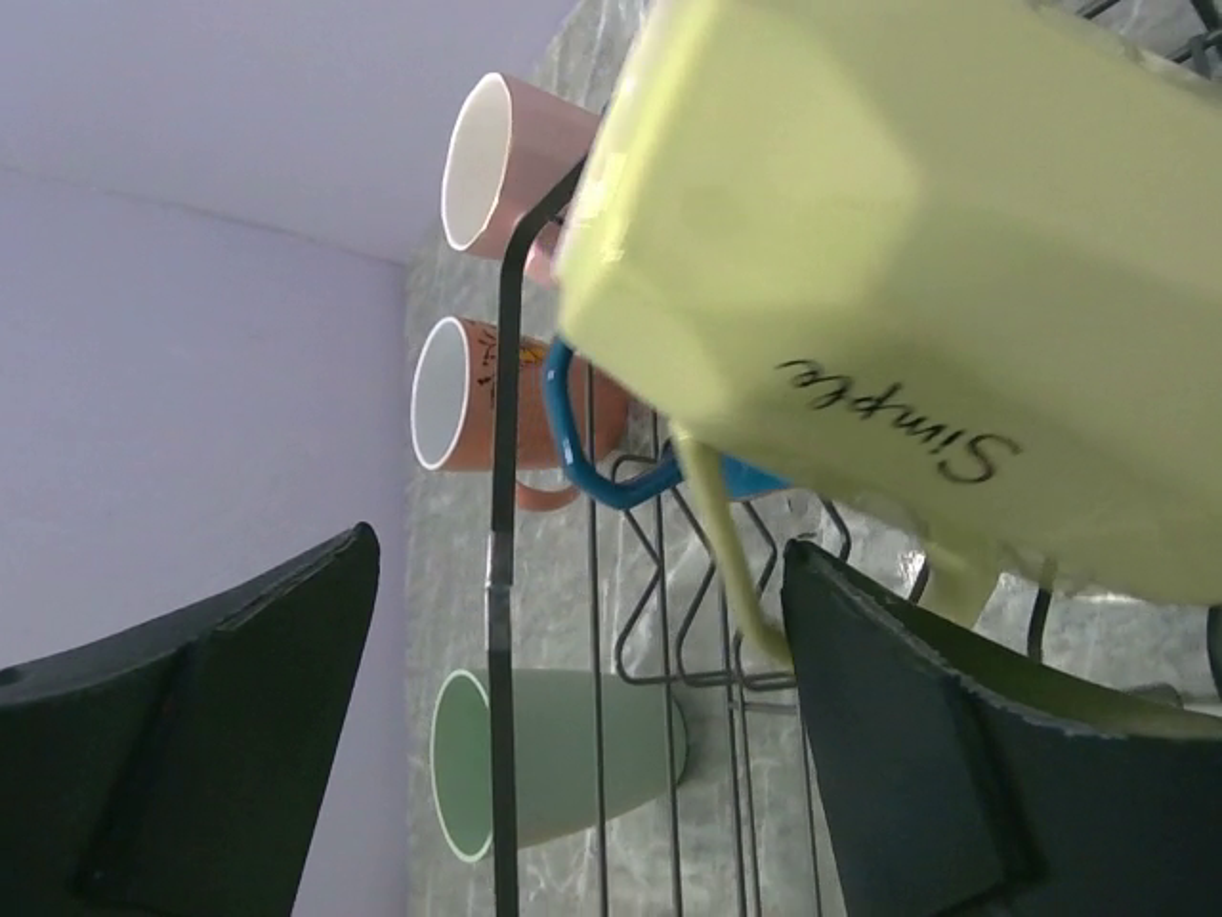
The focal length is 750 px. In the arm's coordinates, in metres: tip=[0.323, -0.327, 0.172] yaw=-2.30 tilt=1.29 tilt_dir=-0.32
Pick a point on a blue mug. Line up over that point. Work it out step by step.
Blue mug: pixel (625, 495)
Going straight down, the gripper lands at: (995, 581)
Error right in the image ≈ -0.031 m
Error up in the image ≈ 0.018 m
Image right, in the arm's axes = (cos(yaw), sin(yaw)) = (cos(-2.30), sin(-2.30)) = (-0.666, -0.746)
Image up, in the arm's axes = (-sin(yaw), cos(yaw)) = (0.746, -0.666)
Move = error right × image right + error up × image up = -0.031 × (-0.666, -0.746) + 0.018 × (0.746, -0.666) = (0.034, 0.011) m
Goal = tip + move = (0.323, -0.327) + (0.034, 0.011) = (0.357, -0.316) m
Distance to move = √(0.034² + 0.011²) = 0.036 m
Lined up before the move (within 0.02 m)? 0.036 ≥ 0.02, so no
